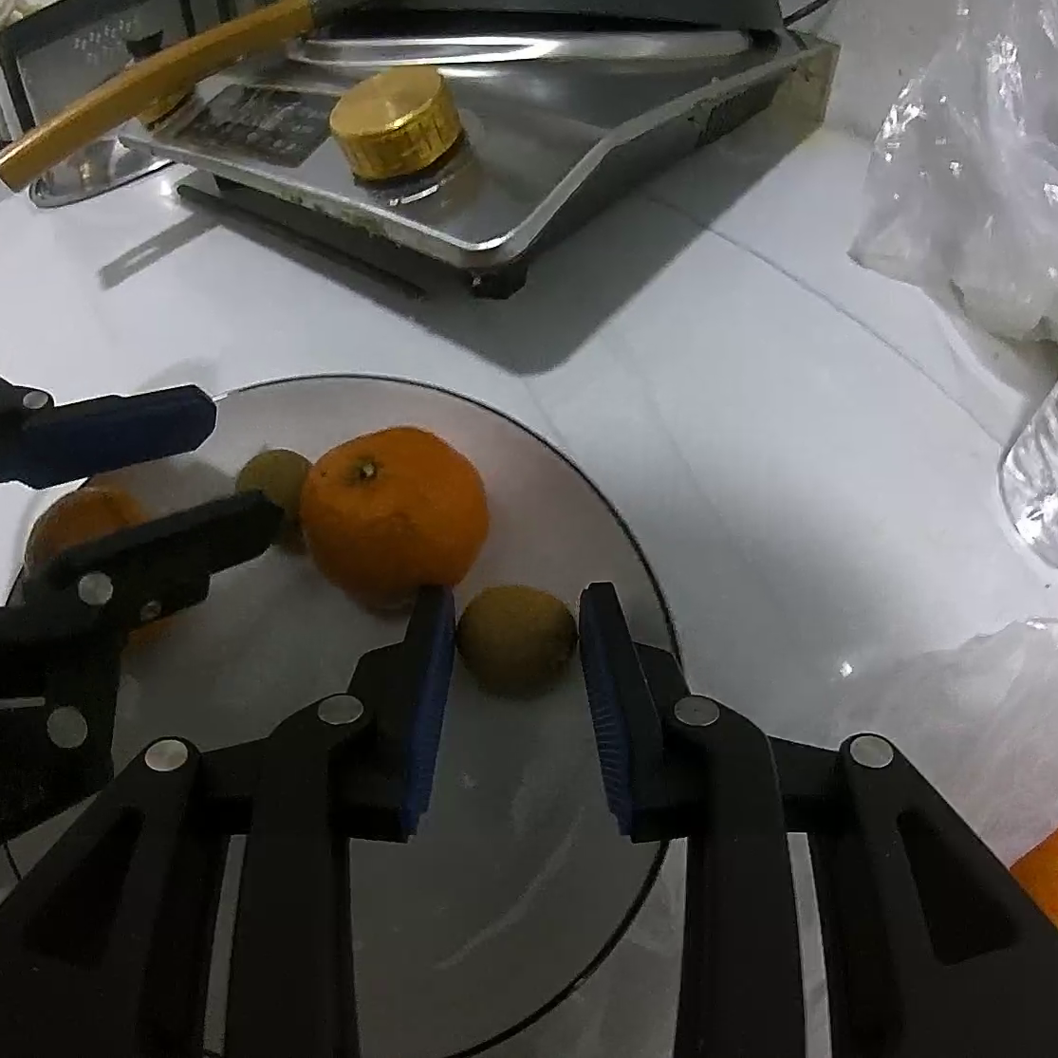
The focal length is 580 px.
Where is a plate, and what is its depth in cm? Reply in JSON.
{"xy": [484, 919], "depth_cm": 9.1}
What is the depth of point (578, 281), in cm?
23.8
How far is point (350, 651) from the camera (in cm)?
13.6
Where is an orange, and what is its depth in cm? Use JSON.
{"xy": [394, 504], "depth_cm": 11.8}
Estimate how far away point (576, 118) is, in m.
0.172
